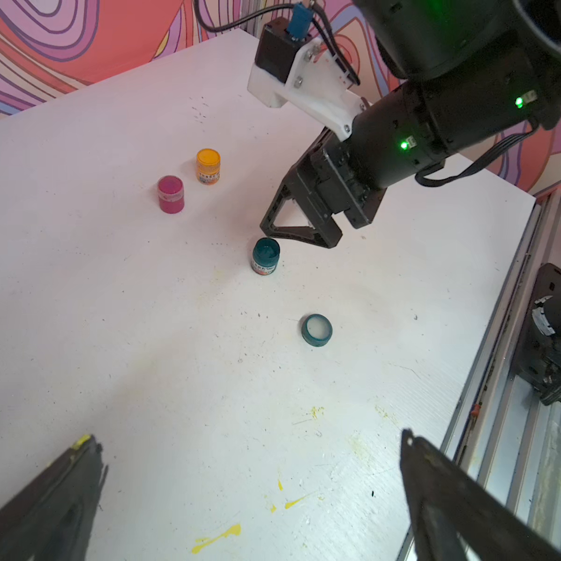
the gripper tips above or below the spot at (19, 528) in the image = above
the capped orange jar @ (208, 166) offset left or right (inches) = 2 to the left
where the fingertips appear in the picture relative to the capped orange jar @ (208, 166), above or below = below
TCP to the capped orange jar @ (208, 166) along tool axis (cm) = 39
